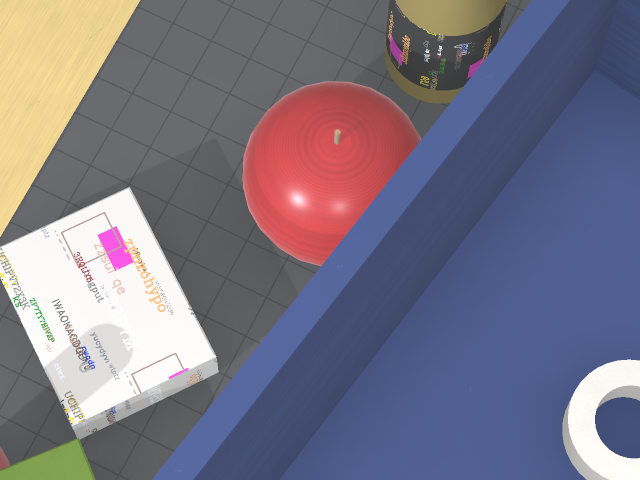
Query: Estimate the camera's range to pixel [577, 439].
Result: 84 centimetres.
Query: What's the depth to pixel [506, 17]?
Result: 93 centimetres.
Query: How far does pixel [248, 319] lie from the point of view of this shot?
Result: 88 centimetres.
